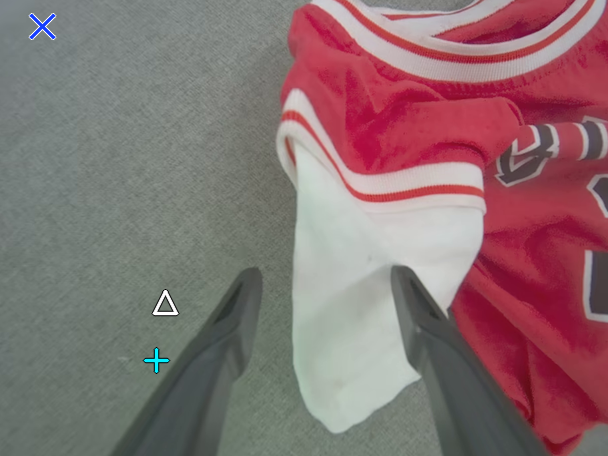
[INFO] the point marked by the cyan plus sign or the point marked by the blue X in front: point marked by the cyan plus sign
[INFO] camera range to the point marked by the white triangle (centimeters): 15.1
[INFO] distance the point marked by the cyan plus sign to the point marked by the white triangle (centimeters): 2.5
